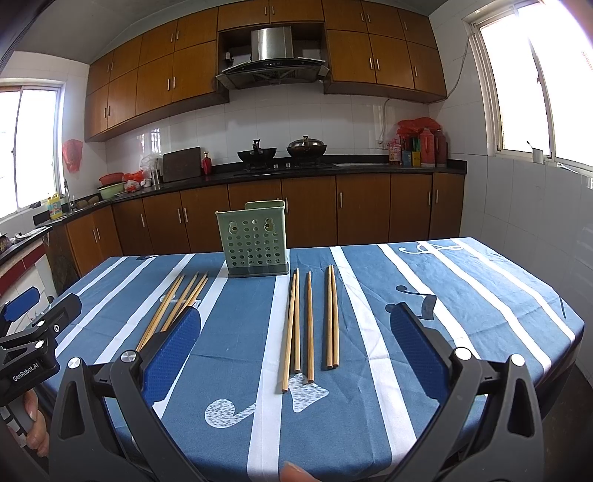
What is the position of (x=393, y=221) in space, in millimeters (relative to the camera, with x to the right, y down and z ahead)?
(761, -150, 1682)

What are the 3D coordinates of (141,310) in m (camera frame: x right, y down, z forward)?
(-0.303, 0.135, 0.358)

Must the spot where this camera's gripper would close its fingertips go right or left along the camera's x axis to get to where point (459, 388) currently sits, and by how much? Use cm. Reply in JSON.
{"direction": "right", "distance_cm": 4.8}

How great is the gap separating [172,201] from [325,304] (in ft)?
5.308

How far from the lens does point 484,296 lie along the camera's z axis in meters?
0.323

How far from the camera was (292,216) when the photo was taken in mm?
1654

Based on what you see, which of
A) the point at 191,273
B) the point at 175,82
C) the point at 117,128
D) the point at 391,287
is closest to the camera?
the point at 391,287

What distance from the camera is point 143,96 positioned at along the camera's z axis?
1.425 metres

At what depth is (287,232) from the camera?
1.694 meters

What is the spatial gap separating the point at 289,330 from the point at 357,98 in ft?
7.374

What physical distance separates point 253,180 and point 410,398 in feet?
5.103

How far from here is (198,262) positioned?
0.559 meters

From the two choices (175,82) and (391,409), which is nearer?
(391,409)

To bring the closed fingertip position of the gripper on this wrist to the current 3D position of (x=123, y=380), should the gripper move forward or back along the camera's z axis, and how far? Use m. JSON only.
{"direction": "back", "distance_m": 0.082}

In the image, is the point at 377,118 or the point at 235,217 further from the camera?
the point at 377,118

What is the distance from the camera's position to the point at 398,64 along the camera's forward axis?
140.6cm

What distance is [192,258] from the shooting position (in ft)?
1.930

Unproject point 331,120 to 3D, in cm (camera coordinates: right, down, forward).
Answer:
(33.3, -113.8, 194.0)

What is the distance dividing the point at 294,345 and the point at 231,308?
0.140 meters

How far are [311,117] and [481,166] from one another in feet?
5.200

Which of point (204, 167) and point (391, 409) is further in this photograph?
point (204, 167)

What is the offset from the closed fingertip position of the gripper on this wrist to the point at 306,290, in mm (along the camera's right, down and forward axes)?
(18, 56, 295)

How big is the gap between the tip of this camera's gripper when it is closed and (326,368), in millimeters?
173

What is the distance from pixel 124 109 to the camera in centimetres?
144.6

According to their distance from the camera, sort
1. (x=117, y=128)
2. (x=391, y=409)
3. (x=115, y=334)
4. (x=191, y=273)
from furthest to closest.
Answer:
(x=117, y=128) → (x=191, y=273) → (x=115, y=334) → (x=391, y=409)

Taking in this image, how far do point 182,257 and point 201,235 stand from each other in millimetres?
1168

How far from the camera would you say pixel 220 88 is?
1.562 m
